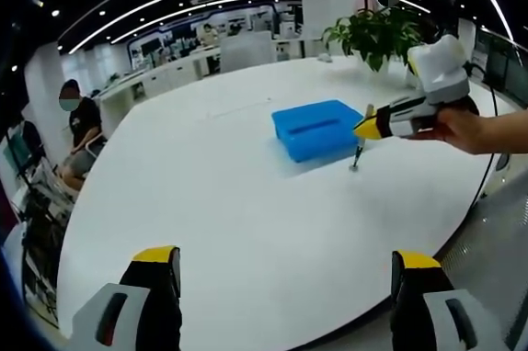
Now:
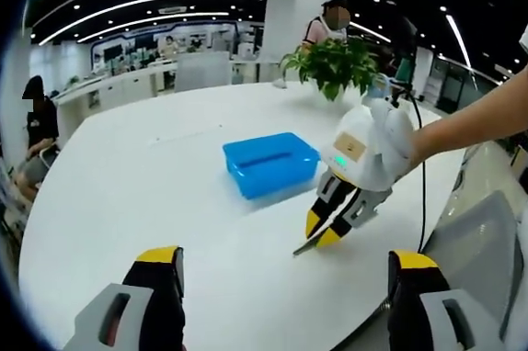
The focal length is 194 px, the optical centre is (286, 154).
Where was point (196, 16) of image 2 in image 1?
[231, 1]
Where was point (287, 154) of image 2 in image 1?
[335, 121]
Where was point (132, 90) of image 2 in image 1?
[177, 78]
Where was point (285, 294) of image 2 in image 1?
[328, 253]
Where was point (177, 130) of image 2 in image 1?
[227, 105]
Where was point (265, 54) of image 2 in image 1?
[307, 31]
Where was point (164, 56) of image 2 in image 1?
[204, 43]
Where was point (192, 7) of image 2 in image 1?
out of view
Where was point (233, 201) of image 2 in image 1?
[282, 165]
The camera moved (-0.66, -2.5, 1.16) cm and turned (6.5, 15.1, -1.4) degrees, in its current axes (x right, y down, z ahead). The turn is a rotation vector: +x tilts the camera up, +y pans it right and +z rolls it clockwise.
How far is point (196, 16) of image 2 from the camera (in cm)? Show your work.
In image 1: (231, 1)
Lens distortion: too large to triangulate
Depth by eye ~ 347.1 cm
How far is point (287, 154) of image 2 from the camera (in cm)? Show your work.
In image 1: (335, 121)
Lens distortion: small
Without the rotation = (335, 121) rotated by (-6.5, -15.1, 1.4) degrees = (283, 145)
Disparity in y = 145 - 154 = -9 px, too small to triangulate
Depth by eye ~ 46.7 cm
